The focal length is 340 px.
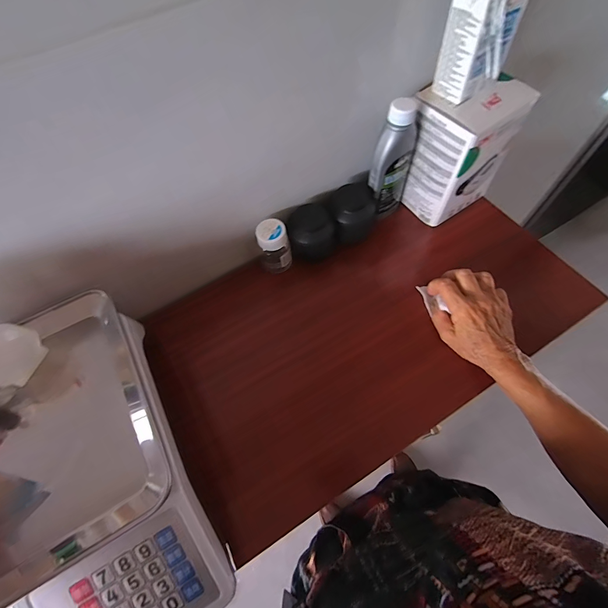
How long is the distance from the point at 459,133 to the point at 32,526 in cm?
65.7

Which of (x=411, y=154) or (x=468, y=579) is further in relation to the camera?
(x=411, y=154)

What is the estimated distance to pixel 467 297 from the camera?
40.6cm

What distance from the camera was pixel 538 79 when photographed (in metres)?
1.022

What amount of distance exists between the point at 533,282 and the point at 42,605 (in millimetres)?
679

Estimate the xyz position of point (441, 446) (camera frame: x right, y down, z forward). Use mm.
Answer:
(468, 486, 1143)

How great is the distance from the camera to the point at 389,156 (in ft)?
1.397

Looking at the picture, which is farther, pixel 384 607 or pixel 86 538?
pixel 86 538

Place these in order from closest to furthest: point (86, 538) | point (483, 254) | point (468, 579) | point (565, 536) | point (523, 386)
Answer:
point (468, 579)
point (565, 536)
point (523, 386)
point (86, 538)
point (483, 254)

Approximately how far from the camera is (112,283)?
437 millimetres

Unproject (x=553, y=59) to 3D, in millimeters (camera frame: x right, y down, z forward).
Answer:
(707, -694, 954)

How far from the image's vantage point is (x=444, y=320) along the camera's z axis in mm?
423

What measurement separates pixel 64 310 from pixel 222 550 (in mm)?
331

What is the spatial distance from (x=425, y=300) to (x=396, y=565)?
0.295 m

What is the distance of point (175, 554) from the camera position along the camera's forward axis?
0.969 ft

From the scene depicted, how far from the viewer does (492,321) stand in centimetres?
39.0

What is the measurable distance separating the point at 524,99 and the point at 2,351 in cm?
61.5

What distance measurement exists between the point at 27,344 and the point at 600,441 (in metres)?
0.563

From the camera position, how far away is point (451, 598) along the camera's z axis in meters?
0.218

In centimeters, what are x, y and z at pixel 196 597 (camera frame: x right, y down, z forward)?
(-9.4, 25.7, 29.5)

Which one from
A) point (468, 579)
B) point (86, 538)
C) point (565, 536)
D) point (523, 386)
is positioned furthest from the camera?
point (86, 538)

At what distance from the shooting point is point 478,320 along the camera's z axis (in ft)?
1.275

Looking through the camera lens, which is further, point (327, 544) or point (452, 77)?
point (327, 544)
